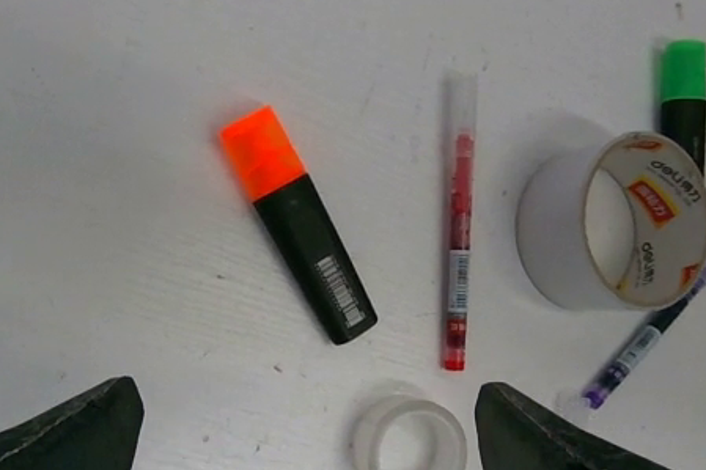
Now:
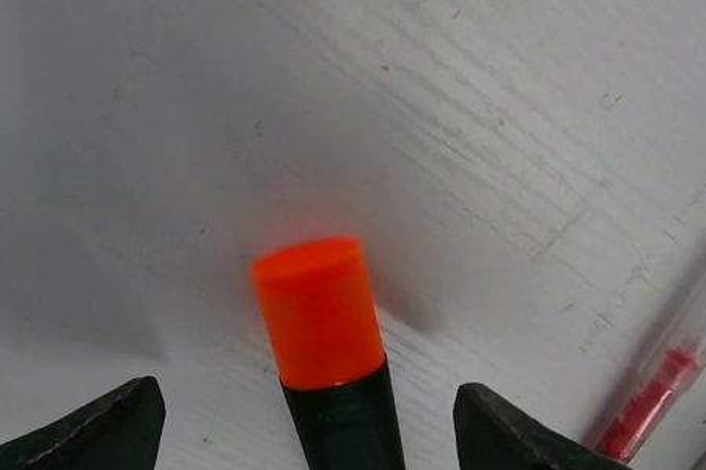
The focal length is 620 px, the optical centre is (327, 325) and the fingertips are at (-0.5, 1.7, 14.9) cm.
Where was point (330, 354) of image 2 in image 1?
[273, 167]
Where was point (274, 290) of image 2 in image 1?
[234, 142]
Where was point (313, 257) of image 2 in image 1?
[248, 121]
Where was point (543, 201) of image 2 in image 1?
[352, 83]
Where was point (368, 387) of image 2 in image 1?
[301, 185]
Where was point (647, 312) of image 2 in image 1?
[434, 130]
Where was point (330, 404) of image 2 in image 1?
[285, 200]
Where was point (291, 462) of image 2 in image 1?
[277, 273]
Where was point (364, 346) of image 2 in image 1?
[290, 160]
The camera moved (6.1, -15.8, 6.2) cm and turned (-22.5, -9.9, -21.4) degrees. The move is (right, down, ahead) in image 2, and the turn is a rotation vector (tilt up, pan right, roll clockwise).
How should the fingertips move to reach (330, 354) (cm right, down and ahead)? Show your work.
Match in image 1: (273, 167)
Lens distortion: small
Corrected for the turn = (273, 167) rotated by (22.5, 9.9, 21.4) degrees = (507, -125)
Disparity in y = -125 - 354 = -479 px
Pixels from centre = -125 - 325 = -450 px
Depth = (focal length * move down - pixels from centre * move ahead) / disparity = (620 * (-15.8) - (-450) * 6.2) / (-479) = (-9796 - (-2790)) / (-479) = -7006 / (-479) = 14.6 cm
Right of the camera = (x - centre x) * depth / focal length = (330 - 327) * 14.6 / 620 = 0.1 cm
Down from the camera = (y - centre y) * depth / focal length = (354 - 325) * 14.6 / 620 = 0.7 cm
From the fingertips = (right, down, depth) - fingertips = (0.1, 0.7, 14.6) - (-0.5, 1.7, 14.9) = (0.6, -1.0, -0.3) cm
Between the fingers? maybe
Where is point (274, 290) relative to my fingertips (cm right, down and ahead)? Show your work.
Match in image 1: (234, 142)
Lens distortion: small
Corrected for the turn = (234, 142) rotated by (22.5, 9.9, 21.4) degrees = (475, -177)
Disparity in y = -177 - 290 = -467 px
Pixels from centre = -177 - 325 = -502 px
Depth = (focal length * move down - pixels from centre * move ahead) / disparity = (620 * (-15.8) - (-502) * 6.2) / (-467) = (-9796 - (-3112.4)) / (-467) = -6683.6 / (-467) = 14.3 cm
Right of the camera = (x - centre x) * depth / focal length = (274 - 327) * 14.3 / 620 = -1.2 cm
Down from the camera = (y - centre y) * depth / focal length = (290 - 325) * 14.3 / 620 = -0.8 cm
From the fingertips = (right, down, depth) - fingertips = (-1.2, -0.8, 14.3) - (-0.5, 1.7, 14.9) = (-0.7, -2.5, -0.6) cm
Between the fingers? no
